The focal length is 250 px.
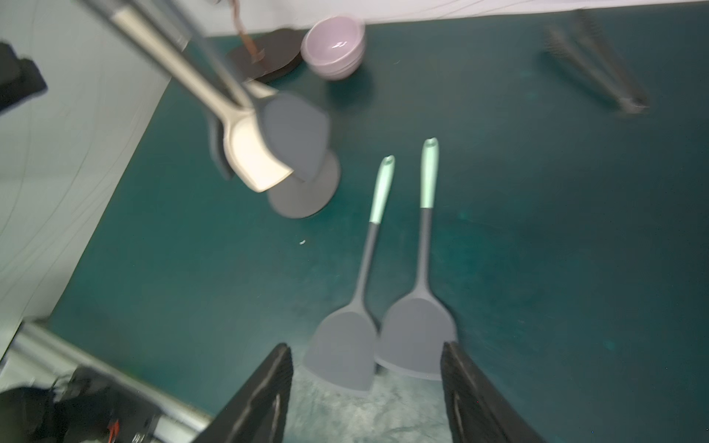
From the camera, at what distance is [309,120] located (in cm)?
33.1

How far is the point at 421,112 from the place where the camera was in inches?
17.73

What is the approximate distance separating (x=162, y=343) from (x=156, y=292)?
0.294 ft

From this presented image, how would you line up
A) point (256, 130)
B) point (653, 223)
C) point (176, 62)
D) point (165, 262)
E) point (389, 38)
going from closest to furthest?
1. point (176, 62)
2. point (256, 130)
3. point (653, 223)
4. point (165, 262)
5. point (389, 38)

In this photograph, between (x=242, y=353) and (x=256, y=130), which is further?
(x=242, y=353)

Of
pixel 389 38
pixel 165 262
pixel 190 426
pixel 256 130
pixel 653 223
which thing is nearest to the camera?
pixel 256 130

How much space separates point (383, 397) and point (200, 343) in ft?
1.003

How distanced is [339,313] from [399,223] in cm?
15.5

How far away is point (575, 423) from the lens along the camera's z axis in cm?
27.3

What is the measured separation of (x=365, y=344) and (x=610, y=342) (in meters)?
0.287

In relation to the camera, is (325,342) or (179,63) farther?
(325,342)

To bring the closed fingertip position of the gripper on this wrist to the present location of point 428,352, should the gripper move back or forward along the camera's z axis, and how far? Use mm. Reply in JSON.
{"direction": "forward", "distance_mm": 196}

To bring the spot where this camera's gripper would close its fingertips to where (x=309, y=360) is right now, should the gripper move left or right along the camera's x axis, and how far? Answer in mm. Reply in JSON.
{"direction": "left", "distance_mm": 72}

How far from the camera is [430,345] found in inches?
11.60

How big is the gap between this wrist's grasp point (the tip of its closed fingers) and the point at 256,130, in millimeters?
277

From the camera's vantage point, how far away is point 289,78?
0.560 metres

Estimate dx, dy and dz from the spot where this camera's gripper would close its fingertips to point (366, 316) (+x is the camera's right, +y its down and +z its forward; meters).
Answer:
(0.004, 0.080, 0.250)

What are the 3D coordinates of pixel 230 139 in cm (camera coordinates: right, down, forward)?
(-15.7, -8.4, 29.4)

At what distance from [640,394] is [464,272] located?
20.7cm

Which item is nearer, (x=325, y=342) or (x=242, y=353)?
(x=325, y=342)

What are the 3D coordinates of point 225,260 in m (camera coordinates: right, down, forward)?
(-0.246, 0.075, 0.445)

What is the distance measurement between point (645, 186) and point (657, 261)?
95 mm

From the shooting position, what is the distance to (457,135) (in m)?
0.418

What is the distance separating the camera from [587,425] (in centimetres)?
27.1

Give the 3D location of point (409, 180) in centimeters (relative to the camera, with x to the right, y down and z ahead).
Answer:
(7.7, -5.4, 41.1)

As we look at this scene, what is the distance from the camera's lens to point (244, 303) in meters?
0.410

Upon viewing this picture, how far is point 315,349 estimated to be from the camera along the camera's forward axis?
0.336 meters
